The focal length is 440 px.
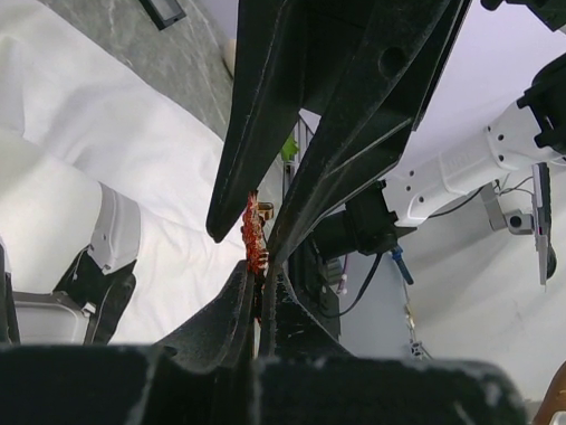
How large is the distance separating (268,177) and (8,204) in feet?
1.35

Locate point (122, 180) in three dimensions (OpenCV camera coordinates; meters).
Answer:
(-0.129, -0.026, 0.351)

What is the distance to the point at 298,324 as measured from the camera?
92 millimetres

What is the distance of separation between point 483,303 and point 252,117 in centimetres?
154.3

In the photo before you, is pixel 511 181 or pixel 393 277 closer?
pixel 511 181

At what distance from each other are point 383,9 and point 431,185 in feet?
1.41

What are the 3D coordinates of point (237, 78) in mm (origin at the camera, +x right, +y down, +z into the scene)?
(-15, -45, 147)

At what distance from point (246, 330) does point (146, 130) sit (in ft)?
1.11

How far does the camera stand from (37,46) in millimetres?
317

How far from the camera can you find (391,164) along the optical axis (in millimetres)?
185

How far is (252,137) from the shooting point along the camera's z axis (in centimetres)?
15.1

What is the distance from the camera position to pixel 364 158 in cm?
17.7

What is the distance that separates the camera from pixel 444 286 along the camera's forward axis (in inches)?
55.84

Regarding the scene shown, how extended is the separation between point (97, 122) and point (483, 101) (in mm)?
714

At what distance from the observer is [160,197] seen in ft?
1.27

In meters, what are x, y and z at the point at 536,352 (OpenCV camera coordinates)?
(0.988, 0.546, 1.678)

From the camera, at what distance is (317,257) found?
63.1 centimetres

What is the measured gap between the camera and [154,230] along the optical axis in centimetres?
32.9

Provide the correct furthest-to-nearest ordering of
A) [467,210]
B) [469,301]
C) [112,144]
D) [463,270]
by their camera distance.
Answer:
[469,301], [463,270], [467,210], [112,144]

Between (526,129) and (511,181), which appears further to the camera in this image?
(511,181)

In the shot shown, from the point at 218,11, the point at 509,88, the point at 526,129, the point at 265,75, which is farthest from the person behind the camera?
the point at 509,88

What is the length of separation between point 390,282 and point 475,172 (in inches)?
22.23

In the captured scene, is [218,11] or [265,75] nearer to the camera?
[265,75]
